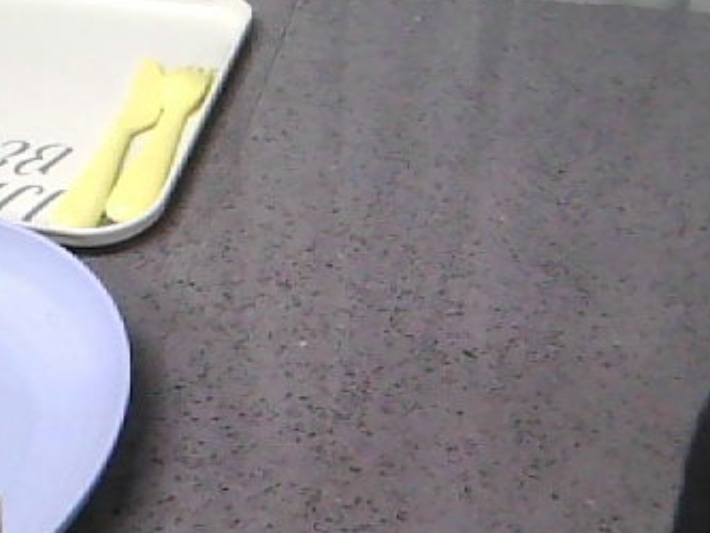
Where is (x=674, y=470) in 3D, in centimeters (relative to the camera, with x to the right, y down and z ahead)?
(11.4, 7.3, 38.6)

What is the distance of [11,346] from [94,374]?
5.0cm

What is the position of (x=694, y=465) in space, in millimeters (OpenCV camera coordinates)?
(35, 21, 111)

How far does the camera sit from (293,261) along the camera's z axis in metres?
0.47

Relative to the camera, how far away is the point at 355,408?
0.40m

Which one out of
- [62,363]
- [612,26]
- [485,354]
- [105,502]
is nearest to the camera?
[105,502]

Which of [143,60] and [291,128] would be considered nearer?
[291,128]

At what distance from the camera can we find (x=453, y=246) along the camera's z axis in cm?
48.5

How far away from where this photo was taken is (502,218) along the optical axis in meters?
0.50

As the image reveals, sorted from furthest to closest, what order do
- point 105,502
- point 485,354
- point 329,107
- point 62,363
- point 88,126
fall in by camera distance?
point 329,107, point 88,126, point 485,354, point 62,363, point 105,502

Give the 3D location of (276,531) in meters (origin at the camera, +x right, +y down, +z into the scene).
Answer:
(-0.027, 0.089, 0.354)

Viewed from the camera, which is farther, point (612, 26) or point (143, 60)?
point (612, 26)

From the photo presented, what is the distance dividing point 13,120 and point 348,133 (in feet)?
0.58

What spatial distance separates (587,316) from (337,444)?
13.0 centimetres

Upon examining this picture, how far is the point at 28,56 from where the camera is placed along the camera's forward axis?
1.973ft

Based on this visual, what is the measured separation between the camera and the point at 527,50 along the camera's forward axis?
2.117 ft

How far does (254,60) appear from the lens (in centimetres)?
61.7

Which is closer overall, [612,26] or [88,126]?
[88,126]

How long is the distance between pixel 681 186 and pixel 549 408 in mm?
181

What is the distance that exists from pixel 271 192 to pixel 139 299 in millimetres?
98

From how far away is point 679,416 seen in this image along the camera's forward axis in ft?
1.33

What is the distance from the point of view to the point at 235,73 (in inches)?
23.79

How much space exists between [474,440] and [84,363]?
0.15 metres
